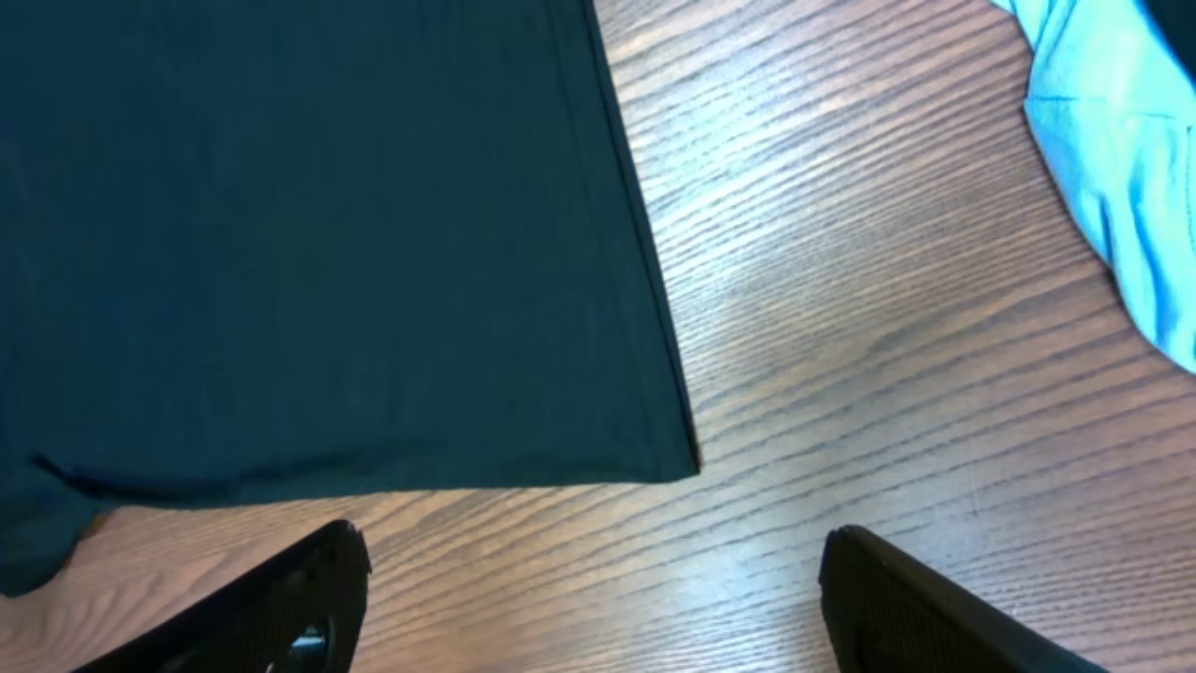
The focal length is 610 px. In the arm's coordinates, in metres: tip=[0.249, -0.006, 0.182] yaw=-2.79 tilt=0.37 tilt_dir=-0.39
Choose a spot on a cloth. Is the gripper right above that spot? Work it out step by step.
Cloth: pixel (1110, 101)
Going straight down, the gripper lands at: (712, 338)
Gap right in the picture ≈ 0.133 m
Gap up in the picture ≈ 0.094 m
Picture right, in the arm's axes = (cos(yaw), sin(yaw)) = (cos(-2.79), sin(-2.79)) = (-0.939, -0.344)
Picture up, in the arm's axes = (-sin(yaw), cos(yaw)) = (0.344, -0.939)
Move = gap right × picture right + gap up × picture up = 0.133 × (-0.939, -0.344) + 0.094 × (0.344, -0.939) = (-0.093, -0.134) m
Target = tip + move = (0.249, -0.006) + (-0.093, -0.134) = (0.156, -0.140) m
Length of the move = √((-0.093)² + (-0.134)²) = 0.163 m
Lined up (within 0.02 m)? 0.163 ≥ 0.02, so no
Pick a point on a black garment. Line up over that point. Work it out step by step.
Black garment: pixel (333, 307)
Going straight down, the gripper lands at: (712, 338)
Gap right in the picture ≈ -0.208 m
Gap up in the picture ≈ 0.005 m
Picture right, in the arm's axes = (cos(yaw), sin(yaw)) = (cos(-2.79), sin(-2.79)) = (-0.939, -0.344)
Picture up, in the arm's axes = (-sin(yaw), cos(yaw)) = (0.344, -0.939)
Move = gap right × picture right + gap up × picture up = -0.208 × (-0.939, -0.344) + 0.005 × (0.344, -0.939) = (0.197, 0.067) m
Target = tip + move = (0.249, -0.006) + (0.197, 0.067) = (0.446, 0.061) m
Length of the move = √(0.197² + 0.067²) = 0.208 m
Lined up before the move (within 0.02 m)? 0.208 ≥ 0.02, so no
